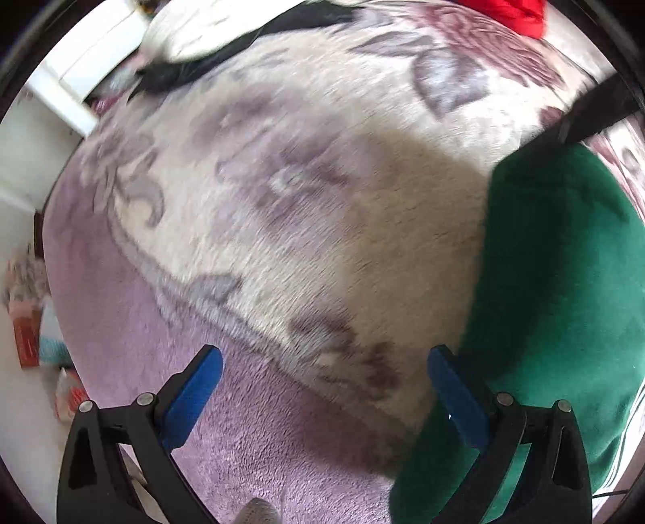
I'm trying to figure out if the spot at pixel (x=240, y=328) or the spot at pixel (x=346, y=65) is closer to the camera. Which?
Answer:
The spot at pixel (x=240, y=328)
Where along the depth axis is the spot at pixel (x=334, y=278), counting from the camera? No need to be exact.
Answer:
About 17 cm
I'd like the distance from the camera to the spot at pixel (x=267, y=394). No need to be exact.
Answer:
About 16 cm
